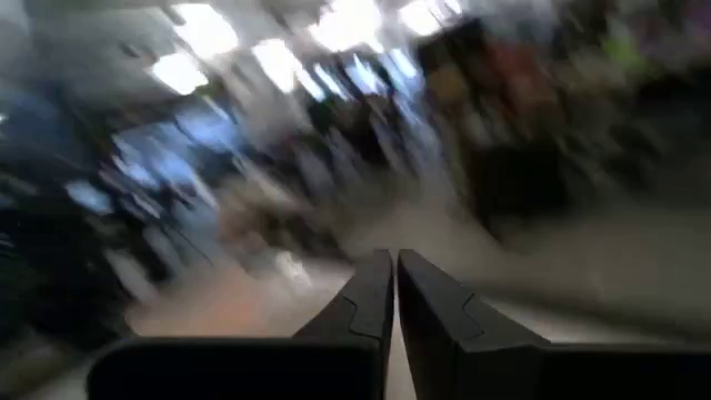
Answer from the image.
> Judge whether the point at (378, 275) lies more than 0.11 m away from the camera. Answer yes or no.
no
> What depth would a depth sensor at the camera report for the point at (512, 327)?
approx. 0.062 m
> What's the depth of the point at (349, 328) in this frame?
approx. 0.060 m
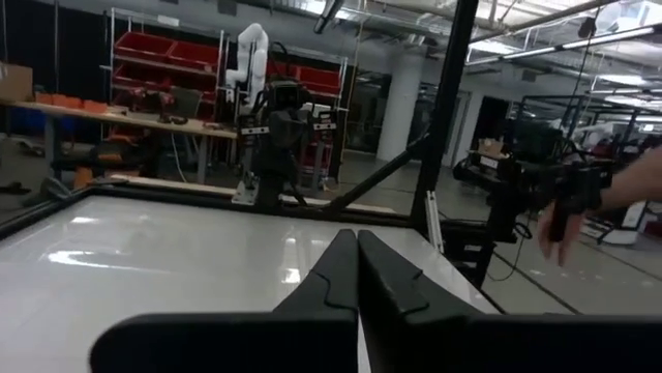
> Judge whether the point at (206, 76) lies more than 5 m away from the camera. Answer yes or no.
no
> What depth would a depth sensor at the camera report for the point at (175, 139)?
approx. 3.166 m
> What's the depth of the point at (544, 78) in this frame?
approx. 4.625 m
